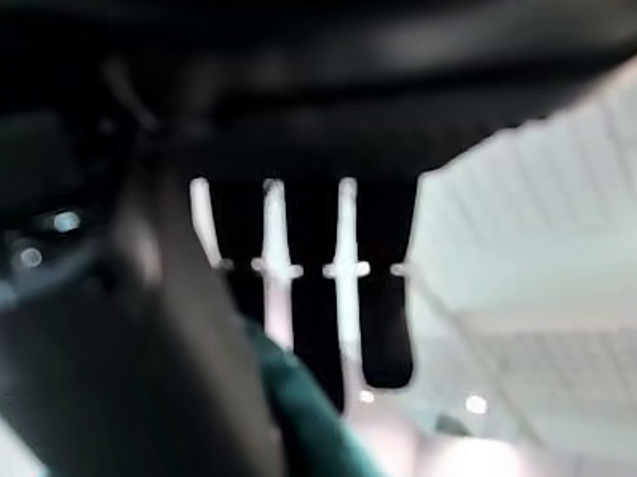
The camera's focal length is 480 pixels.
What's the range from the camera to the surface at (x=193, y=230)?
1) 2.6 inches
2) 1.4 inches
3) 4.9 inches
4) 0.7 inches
1) 2.6 inches
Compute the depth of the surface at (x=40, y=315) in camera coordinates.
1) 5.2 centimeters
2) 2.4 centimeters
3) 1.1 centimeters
1) 5.2 centimeters
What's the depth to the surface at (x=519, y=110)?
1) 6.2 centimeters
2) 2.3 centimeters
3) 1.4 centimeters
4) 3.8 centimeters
1) 6.2 centimeters
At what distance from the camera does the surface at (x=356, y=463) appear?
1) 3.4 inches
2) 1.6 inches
1) 3.4 inches
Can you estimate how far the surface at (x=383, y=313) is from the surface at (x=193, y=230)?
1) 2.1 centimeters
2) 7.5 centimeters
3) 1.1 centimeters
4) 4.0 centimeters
2) 7.5 centimeters
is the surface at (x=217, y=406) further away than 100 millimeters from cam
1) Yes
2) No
2) No
